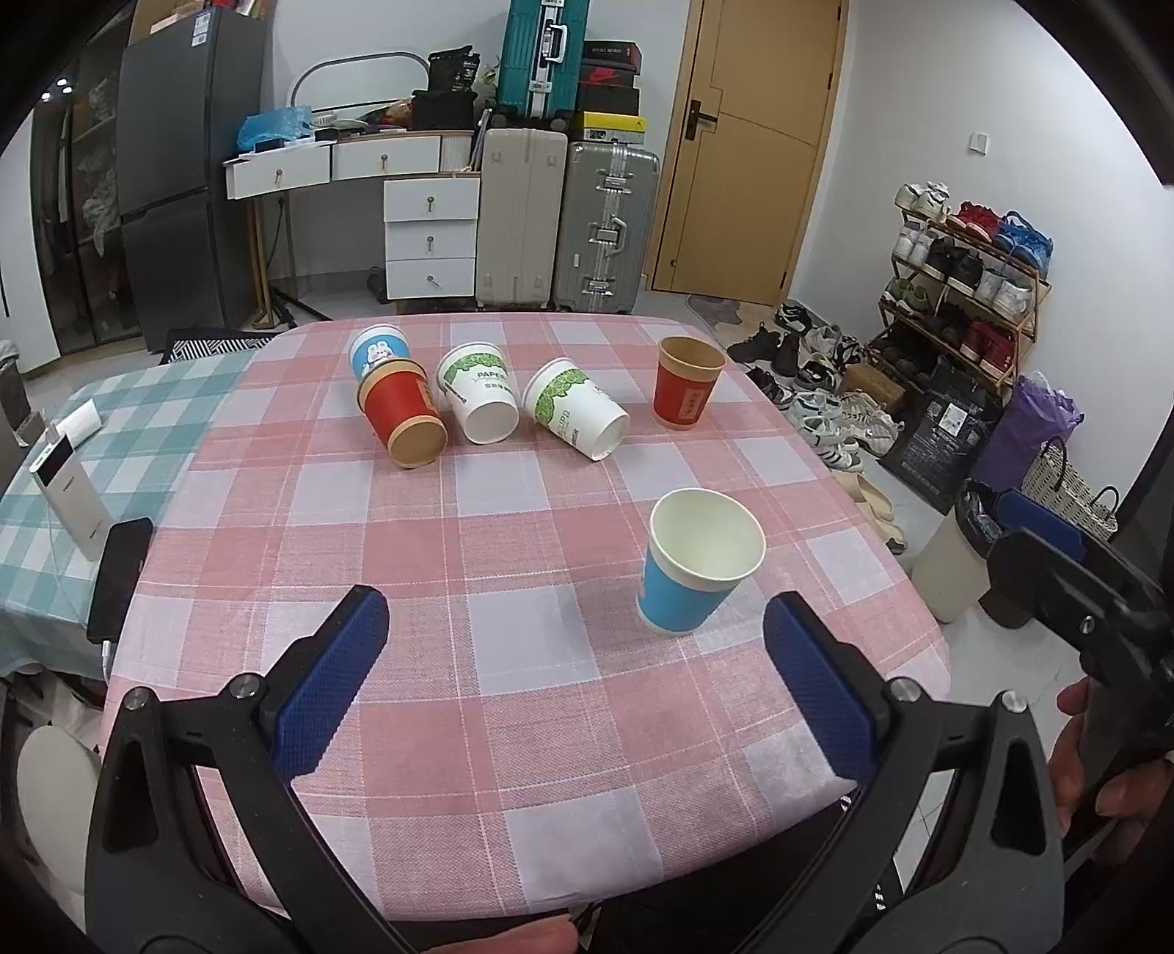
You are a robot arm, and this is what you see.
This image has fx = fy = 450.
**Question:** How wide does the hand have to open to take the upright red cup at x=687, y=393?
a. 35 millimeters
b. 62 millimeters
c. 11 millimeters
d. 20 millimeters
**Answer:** b. 62 millimeters

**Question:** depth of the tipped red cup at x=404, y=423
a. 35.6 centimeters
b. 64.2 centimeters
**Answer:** a. 35.6 centimeters

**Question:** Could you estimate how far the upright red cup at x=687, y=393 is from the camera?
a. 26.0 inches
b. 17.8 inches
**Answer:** b. 17.8 inches

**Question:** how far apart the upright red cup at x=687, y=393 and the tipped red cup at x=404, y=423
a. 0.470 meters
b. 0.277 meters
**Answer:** b. 0.277 meters

